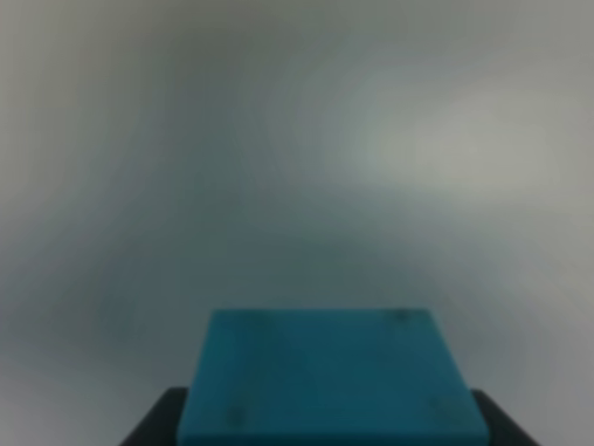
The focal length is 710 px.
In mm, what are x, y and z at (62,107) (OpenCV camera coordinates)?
(-62, -31, 191)

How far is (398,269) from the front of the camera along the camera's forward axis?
18.7cm

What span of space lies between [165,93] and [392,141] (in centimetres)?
6.0

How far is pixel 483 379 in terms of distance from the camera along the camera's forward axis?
18.9 cm

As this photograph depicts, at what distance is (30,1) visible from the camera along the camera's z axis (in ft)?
0.613

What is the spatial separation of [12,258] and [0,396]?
1.62 inches

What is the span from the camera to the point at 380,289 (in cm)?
18.9

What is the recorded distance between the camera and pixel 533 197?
0.179 metres

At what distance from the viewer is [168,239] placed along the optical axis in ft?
0.639

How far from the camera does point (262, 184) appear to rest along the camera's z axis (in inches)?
7.39

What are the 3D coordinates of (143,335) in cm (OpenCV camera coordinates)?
(-4.4, 3.2, 20.2)

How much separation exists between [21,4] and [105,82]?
0.095 ft

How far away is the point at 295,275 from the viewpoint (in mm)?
191

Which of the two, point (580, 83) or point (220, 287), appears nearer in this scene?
point (580, 83)

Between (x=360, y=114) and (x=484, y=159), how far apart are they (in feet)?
0.108

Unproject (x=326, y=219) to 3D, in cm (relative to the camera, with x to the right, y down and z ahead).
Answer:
(0.8, -0.1, 18.7)

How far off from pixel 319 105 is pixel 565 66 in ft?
0.196

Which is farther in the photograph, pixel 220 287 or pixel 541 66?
pixel 220 287

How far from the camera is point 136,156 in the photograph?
191mm
